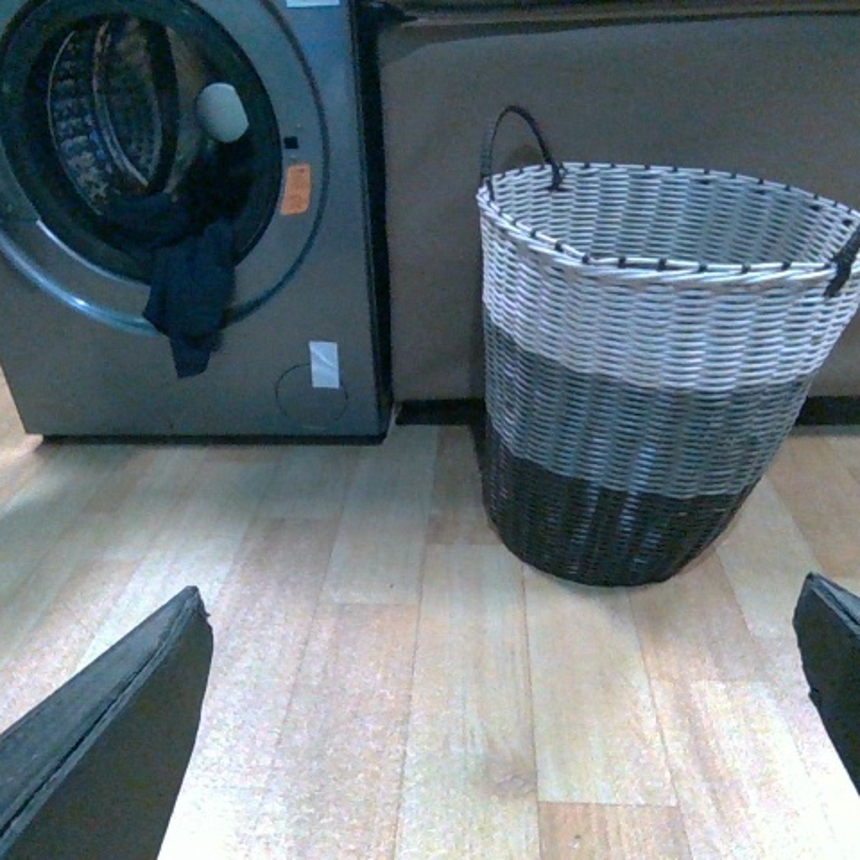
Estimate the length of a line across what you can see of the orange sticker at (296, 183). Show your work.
True size: about 6.1 cm
Opposite edges: (296, 165), (296, 214)
Size in pixels = 214 - 165 = 49 px
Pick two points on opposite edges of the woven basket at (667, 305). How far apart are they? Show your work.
True size: about 53.1 cm
Opposite edges: (628, 584), (701, 171)
Size in pixels = sqrt((701 - 628)^2 + (584 - 171)^2) = 419 px
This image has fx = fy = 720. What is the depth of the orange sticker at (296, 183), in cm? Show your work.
Depth = focal length * true size / size in pixels = 720 * 6.1 / 49 = 89.6 cm
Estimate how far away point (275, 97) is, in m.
0.869
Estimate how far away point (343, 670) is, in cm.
77.7
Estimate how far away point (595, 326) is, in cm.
69.2
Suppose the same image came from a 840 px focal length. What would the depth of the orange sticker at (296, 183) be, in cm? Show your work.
Depth = focal length * true size / size in pixels = 840 * 6.1 / 49 = 104.6 cm
